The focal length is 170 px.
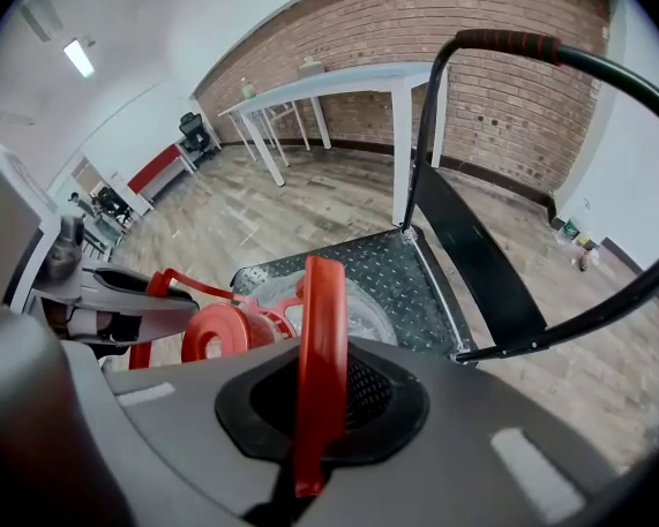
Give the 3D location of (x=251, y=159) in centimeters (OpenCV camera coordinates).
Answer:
(-109.5, -143.1, 203.8)

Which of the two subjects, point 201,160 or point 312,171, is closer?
point 312,171

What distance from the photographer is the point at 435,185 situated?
0.359 meters

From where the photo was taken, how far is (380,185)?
1.129 meters

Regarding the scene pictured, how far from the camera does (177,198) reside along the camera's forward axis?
2.204 m

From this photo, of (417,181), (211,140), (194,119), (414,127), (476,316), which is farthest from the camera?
(211,140)

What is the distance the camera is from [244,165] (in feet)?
6.528

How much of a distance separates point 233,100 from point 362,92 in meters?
2.208

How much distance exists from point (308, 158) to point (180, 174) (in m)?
3.582

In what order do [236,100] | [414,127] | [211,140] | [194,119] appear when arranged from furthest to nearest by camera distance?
1. [211,140]
2. [194,119]
3. [236,100]
4. [414,127]

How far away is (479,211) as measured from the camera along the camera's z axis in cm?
83.1

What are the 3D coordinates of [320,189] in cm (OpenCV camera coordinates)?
(-7.0, -56.7, 125.7)

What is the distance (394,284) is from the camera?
59.5 centimetres

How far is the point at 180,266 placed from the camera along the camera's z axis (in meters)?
1.226

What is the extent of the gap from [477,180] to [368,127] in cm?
96.6

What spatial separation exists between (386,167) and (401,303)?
113.0 cm

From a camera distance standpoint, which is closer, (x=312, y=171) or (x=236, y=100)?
(x=312, y=171)

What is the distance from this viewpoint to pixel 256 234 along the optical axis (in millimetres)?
1169

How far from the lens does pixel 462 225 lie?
0.992 ft

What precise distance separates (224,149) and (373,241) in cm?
405.6

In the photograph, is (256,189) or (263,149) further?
(256,189)

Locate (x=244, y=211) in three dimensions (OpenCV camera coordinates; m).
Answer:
(-0.744, -0.444, 1.372)

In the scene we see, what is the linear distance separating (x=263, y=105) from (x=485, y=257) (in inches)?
46.44
